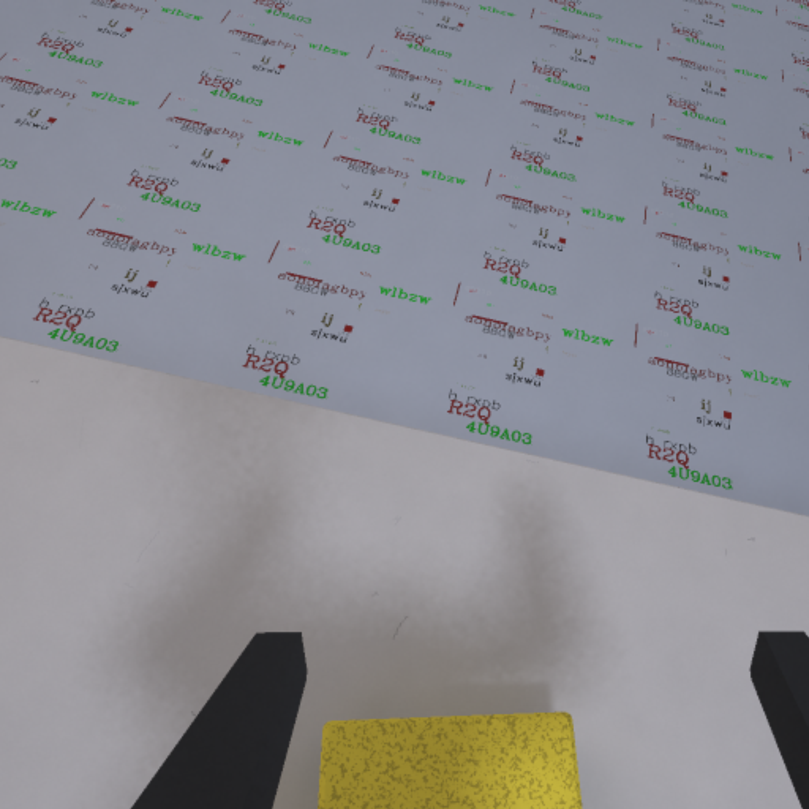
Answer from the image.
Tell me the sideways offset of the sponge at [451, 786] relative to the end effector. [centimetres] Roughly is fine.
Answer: left 2
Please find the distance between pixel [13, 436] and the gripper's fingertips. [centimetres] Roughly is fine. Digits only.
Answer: 30
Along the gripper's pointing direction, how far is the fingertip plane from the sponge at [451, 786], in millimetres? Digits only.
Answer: 72
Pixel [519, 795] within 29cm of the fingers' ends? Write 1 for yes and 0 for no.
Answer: 1
